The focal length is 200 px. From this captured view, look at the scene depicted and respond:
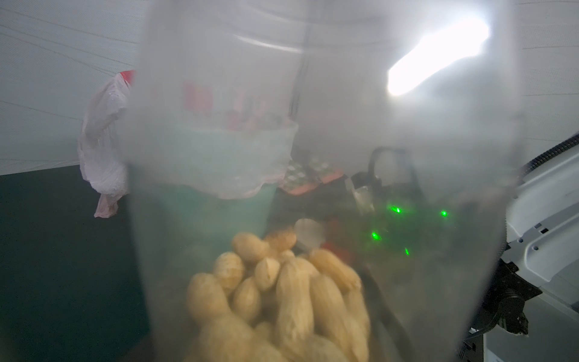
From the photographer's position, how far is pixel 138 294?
0.970 feet

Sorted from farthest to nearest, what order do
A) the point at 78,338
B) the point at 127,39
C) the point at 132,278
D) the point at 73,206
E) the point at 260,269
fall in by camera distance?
the point at 127,39, the point at 73,206, the point at 132,278, the point at 78,338, the point at 260,269

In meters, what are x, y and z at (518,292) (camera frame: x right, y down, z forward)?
(0.362, 0.172, 0.316)

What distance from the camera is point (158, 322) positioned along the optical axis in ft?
0.271

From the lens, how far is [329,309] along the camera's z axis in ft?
0.231

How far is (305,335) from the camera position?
6.1 cm

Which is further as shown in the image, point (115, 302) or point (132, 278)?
point (132, 278)

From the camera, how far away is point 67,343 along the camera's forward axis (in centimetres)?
23.8

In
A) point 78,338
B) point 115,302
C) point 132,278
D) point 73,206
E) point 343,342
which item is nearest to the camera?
point 343,342

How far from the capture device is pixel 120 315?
27.1cm

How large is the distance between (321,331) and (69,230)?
47.7 centimetres

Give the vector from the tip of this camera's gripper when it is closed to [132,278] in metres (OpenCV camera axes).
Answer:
(-0.236, 0.099, 0.216)

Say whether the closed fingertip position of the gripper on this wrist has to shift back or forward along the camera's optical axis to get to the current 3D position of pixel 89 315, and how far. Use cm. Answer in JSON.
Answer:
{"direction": "forward", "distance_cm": 16.8}

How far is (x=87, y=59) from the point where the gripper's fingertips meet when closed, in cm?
58.0

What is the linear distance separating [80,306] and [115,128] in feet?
0.798

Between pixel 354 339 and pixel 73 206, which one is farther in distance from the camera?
pixel 73 206

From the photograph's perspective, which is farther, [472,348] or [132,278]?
[472,348]

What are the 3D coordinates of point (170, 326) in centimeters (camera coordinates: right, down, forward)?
(-4.3, 5.3, 7.6)

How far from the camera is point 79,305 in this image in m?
0.269

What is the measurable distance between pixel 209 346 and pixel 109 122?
0.728 feet

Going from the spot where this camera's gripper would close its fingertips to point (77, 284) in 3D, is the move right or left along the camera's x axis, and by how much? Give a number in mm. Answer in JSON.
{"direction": "left", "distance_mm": 296}

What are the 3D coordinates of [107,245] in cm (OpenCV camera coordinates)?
(-30.1, 11.2, 34.1)

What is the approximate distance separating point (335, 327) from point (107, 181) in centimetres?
23.8

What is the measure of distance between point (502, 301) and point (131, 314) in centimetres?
55.4

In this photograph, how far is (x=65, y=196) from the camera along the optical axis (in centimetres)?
39.7

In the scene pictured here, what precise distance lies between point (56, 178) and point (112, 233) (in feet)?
0.688

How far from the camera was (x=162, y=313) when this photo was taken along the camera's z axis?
0.086 meters
